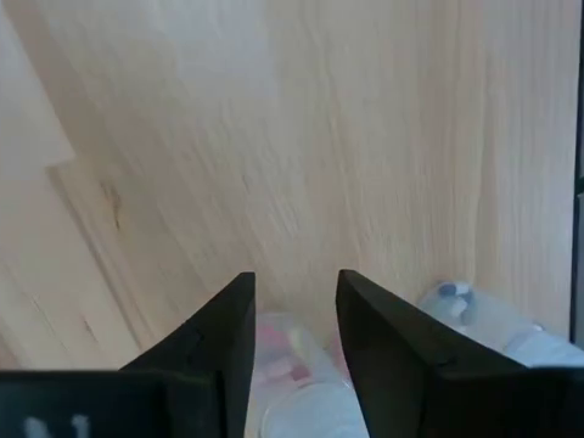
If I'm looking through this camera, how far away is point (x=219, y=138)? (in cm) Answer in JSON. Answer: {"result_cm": 12.9}
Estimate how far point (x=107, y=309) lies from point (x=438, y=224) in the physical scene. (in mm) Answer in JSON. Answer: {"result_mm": 230}
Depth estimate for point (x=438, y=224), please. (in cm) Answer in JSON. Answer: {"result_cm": 17.7}
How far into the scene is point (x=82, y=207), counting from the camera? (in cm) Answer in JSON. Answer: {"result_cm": 25.1}
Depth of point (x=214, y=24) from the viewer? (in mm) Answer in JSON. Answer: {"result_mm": 118}
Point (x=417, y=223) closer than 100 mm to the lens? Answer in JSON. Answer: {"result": false}
